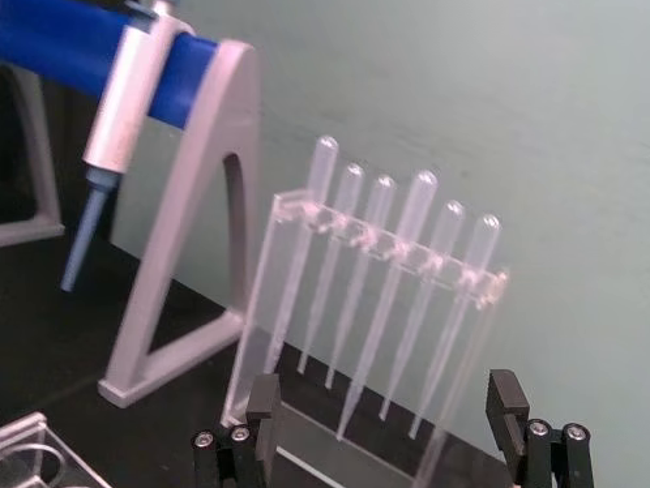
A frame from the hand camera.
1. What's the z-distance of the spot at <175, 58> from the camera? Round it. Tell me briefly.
About 0.38 metres from the camera.
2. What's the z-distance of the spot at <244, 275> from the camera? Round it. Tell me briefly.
About 0.49 metres from the camera.
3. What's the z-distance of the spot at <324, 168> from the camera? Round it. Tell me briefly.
About 0.34 metres from the camera.
